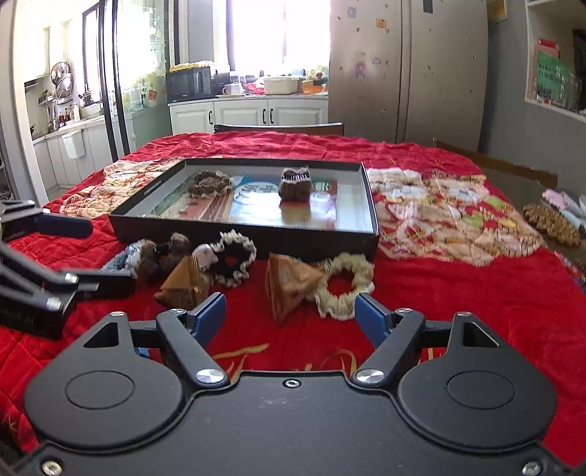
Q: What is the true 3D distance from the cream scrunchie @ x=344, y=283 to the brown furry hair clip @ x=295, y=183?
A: 17.3 cm
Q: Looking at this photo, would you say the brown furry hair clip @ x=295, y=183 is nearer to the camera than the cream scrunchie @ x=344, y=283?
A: no
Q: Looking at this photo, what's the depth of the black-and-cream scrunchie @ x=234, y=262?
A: 24.7 cm
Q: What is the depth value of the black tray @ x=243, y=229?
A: 26.5 cm
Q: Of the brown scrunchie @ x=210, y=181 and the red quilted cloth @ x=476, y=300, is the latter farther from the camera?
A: no
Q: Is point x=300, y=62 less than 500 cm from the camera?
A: yes
